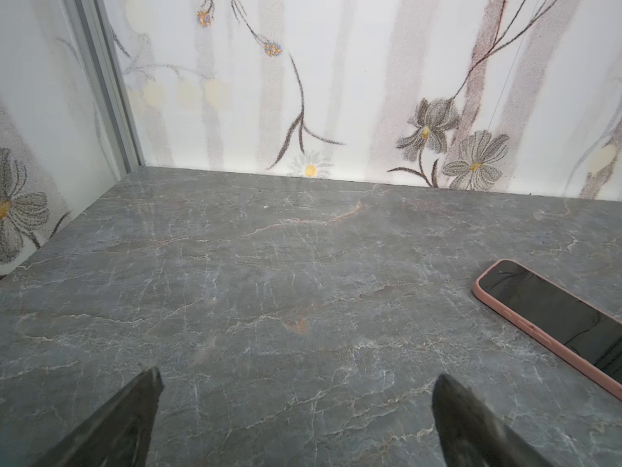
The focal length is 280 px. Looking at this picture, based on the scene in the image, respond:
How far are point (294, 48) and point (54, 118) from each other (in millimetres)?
333

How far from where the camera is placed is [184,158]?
0.48m

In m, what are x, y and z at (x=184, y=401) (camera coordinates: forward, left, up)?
(0.186, 0.087, -0.107)

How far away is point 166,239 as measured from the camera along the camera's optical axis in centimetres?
31.1

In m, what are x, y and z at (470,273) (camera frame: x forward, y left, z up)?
(0.312, -0.172, -0.041)

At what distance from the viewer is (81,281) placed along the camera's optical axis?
253mm

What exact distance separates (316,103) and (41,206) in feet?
1.31

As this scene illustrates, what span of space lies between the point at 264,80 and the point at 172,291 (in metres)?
0.32

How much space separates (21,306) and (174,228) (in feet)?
0.48

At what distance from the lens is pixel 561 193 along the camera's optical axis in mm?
526

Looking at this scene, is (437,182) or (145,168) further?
(437,182)

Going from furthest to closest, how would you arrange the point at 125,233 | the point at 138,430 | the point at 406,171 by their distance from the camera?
the point at 406,171
the point at 125,233
the point at 138,430

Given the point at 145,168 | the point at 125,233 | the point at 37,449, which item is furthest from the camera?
the point at 145,168

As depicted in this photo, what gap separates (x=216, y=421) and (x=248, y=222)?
0.21 metres

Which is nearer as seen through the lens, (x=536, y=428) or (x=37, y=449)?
(x=37, y=449)

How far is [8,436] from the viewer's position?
160 millimetres

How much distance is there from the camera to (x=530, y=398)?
0.21 metres

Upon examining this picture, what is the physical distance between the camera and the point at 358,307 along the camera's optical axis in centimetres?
26.1

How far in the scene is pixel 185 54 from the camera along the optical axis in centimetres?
39.4

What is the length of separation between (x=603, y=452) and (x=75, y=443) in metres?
0.29

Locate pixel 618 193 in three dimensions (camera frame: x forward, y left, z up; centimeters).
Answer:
(52.8, -54.8, 6.8)

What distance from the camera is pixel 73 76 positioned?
13.74 inches

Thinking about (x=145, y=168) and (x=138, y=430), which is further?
(x=145, y=168)
